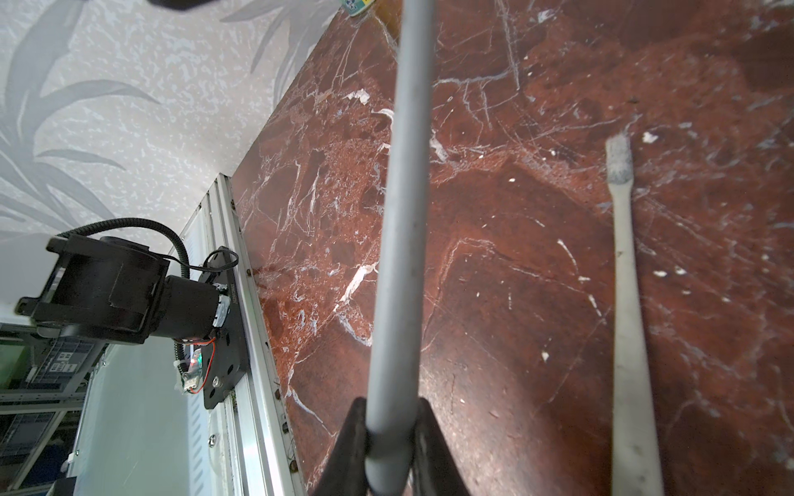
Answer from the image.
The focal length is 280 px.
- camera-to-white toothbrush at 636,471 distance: 10.2 centimeters
